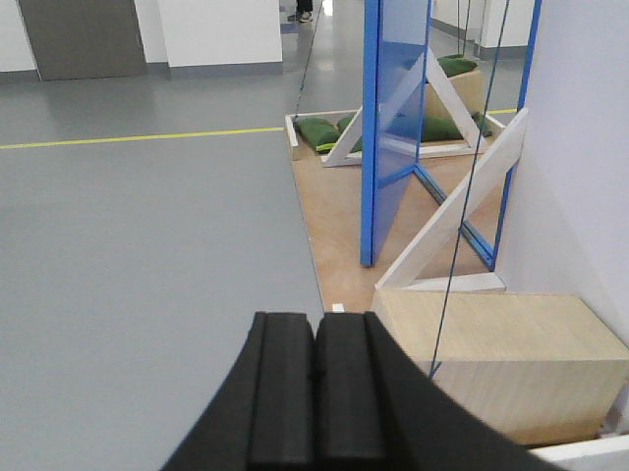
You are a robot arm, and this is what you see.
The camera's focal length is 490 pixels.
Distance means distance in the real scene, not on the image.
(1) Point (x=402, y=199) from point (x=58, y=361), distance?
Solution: 143 centimeters
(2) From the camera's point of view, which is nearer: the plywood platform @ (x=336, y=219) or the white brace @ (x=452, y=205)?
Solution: The white brace
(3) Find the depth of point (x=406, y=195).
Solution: 218 centimeters
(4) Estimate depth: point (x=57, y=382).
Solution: 132 centimeters
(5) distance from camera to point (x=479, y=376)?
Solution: 94 centimeters
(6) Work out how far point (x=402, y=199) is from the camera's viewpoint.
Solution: 214 centimeters
